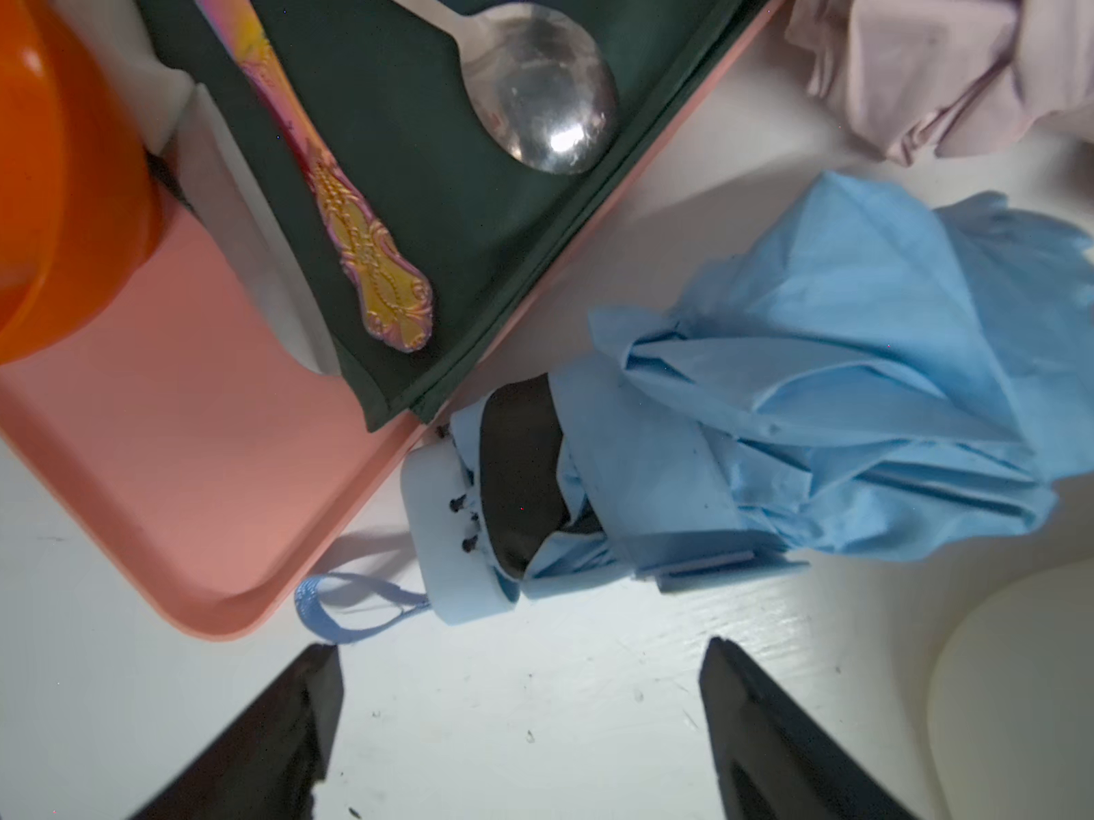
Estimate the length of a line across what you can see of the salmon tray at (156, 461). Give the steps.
Physical span ≈ 10.9 cm
Opposite edges: (83, 527), (271, 332)
Span in pixels = √((271 - 83)² + (527 - 332)²) = 271 px
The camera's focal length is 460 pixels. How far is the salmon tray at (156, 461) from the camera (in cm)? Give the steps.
Distance = focal length × physical span / span in pixels = 460 × 10.9 / 271 = 18.5 cm
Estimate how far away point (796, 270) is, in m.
0.08
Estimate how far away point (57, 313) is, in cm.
13.0
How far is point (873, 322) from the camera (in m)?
0.08
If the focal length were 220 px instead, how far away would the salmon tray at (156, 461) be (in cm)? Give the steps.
Distance = focal length × physical span / span in pixels = 220 × 10.9 / 271 = 8.8 cm
